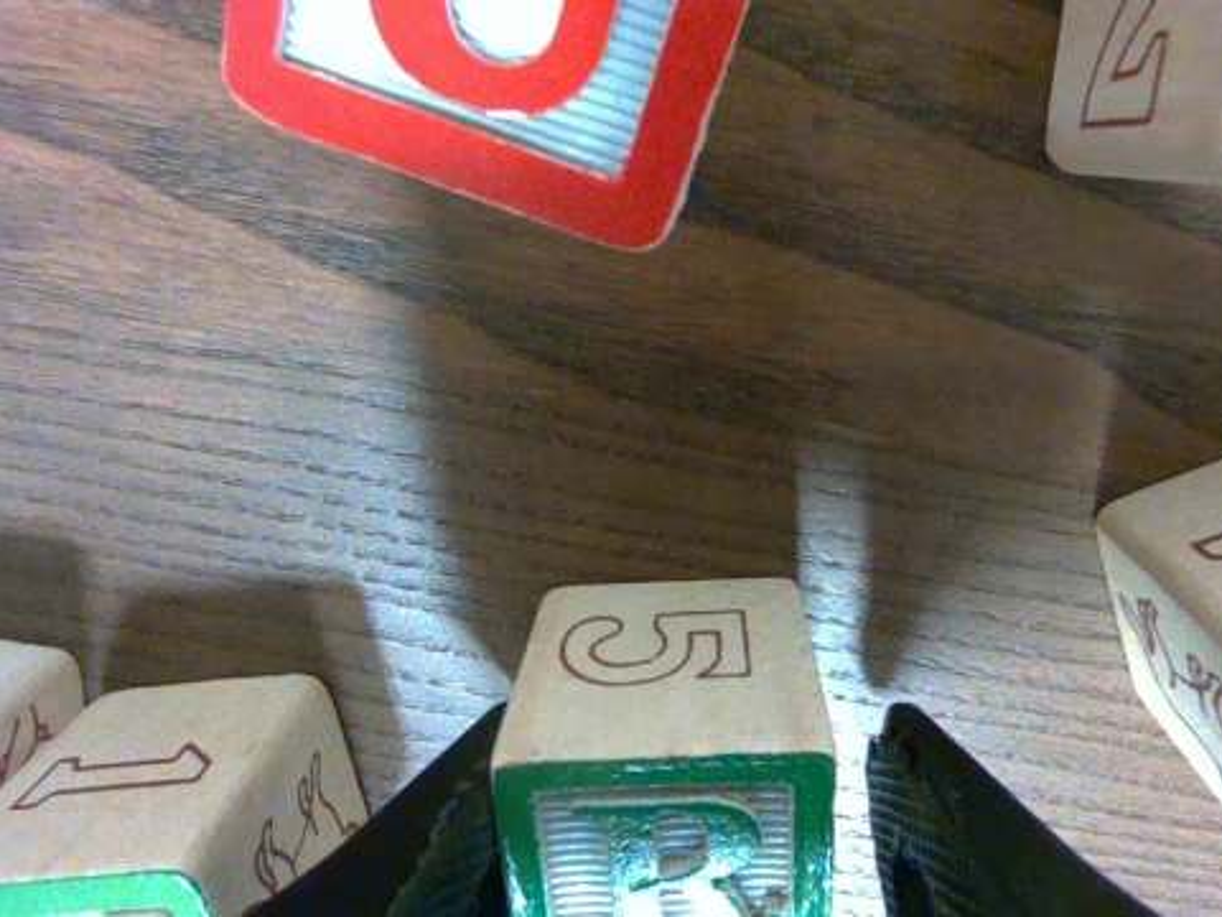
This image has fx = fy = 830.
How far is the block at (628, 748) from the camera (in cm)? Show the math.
Physical size ≈ 3.0 cm
Opposite edges: (495, 748), (833, 748)
Size in the image = 833 − 495 = 338 px
Distance = focal length × physical size / size in the image = 830 × 3.0 / 338 = 7.4 cm
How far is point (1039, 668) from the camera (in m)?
0.10
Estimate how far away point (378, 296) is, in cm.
8.6
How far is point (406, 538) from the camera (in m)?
0.10
